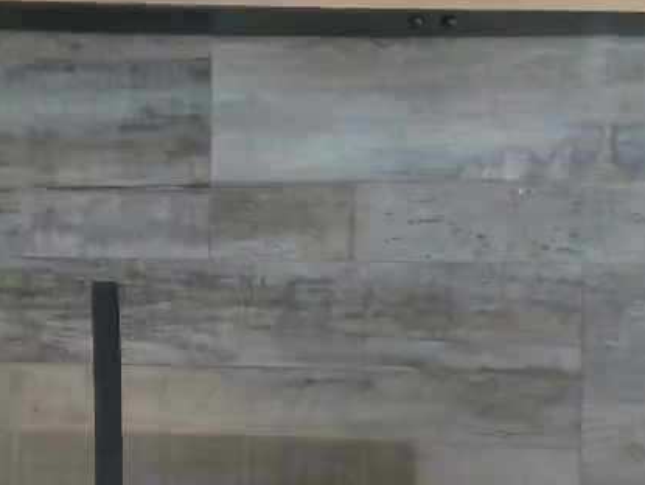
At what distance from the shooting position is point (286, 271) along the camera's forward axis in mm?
630

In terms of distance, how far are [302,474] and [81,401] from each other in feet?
0.52

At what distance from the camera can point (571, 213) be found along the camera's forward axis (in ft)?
2.05

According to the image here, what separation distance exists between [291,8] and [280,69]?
0.07m

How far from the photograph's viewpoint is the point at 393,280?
62.8 centimetres

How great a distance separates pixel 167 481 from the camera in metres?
0.63

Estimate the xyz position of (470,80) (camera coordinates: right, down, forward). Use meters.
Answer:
(0.097, -0.107, 0.631)

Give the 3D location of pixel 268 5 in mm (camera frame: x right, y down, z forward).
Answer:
(-32, -140, 562)

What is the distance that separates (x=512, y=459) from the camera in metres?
0.62

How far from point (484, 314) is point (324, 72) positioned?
0.636 ft

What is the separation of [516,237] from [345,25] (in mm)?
177

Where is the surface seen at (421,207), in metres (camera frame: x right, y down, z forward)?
(0.066, -0.023, 0.628)

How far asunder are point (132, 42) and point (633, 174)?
13.51 inches

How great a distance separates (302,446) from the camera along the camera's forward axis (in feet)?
2.06

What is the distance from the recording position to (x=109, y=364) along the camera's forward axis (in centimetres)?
63.2

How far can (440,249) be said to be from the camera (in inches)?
24.69

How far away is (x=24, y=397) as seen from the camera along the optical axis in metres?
0.63

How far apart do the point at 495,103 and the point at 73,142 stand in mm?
284
